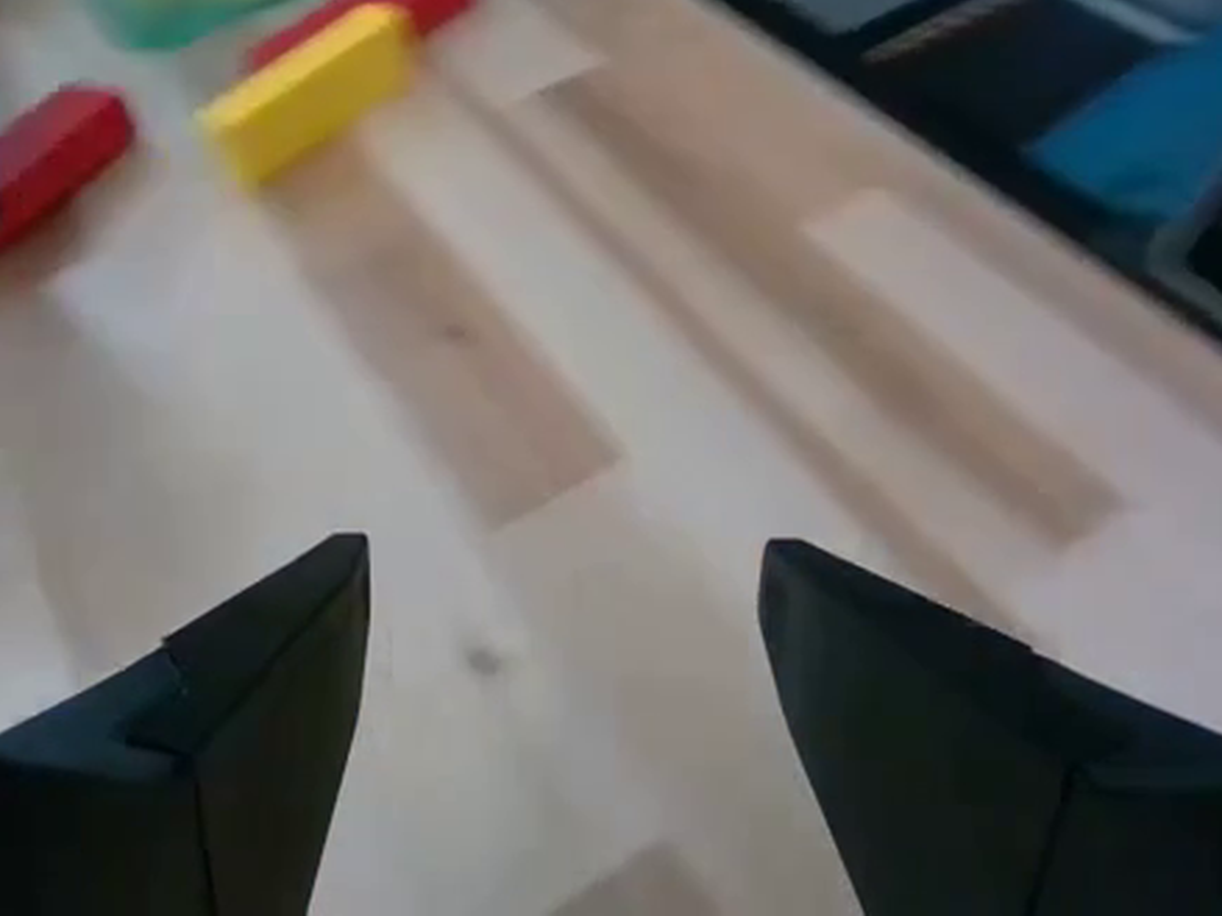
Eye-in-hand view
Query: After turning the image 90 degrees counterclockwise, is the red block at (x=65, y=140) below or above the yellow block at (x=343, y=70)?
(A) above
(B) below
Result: B
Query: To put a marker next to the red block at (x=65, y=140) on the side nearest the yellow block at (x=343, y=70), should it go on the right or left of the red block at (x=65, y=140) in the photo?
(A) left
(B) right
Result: B
